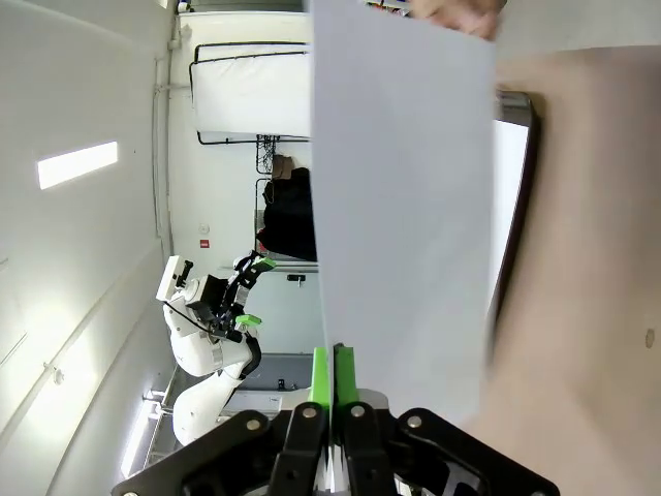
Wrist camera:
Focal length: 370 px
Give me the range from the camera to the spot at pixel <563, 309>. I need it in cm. Approx. 34.7 cm.
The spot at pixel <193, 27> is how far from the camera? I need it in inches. Approx. 134.1 in.
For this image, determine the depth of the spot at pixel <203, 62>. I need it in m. Approx. 3.381 m.
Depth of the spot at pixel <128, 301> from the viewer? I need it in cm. Approx. 315.3 cm.
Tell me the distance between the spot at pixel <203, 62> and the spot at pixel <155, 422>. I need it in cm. Approx. 387.0 cm.
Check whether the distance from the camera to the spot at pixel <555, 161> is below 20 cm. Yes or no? No.
